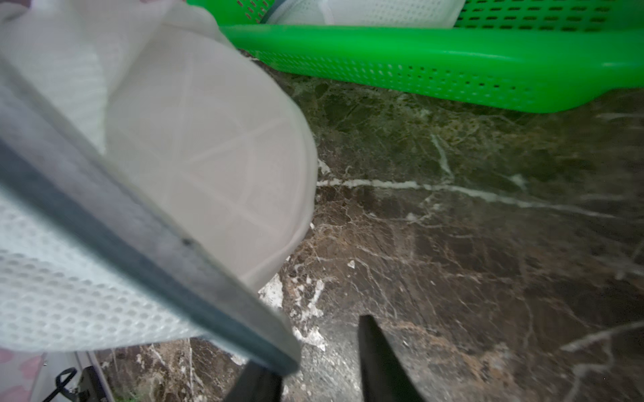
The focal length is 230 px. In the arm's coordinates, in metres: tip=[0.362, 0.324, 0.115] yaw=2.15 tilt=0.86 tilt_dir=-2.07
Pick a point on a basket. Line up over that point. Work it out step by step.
Basket: pixel (537, 56)
Where the gripper would land: (320, 330)
Offset right in the picture ≈ 0.086 m
Offset up in the picture ≈ 0.092 m
Picture right, in the arm's axes = (cos(yaw), sin(yaw)) = (cos(2.15), sin(2.15)) = (-0.547, 0.837)
Picture up, in the arm's axes = (-sin(yaw), cos(yaw)) = (-0.837, -0.547)
Move = offset right × picture right + offset up × picture up = 0.086 × (-0.547, 0.837) + 0.092 × (-0.837, -0.547) = (-0.124, 0.022) m
New position = tip + move = (0.362, 0.324) + (-0.124, 0.022) = (0.238, 0.346) m
Distance to move = √((-0.124)² + 0.022²) = 0.126 m
Lined up to begin with (within 0.02 m)? 0.126 ≥ 0.02, so no
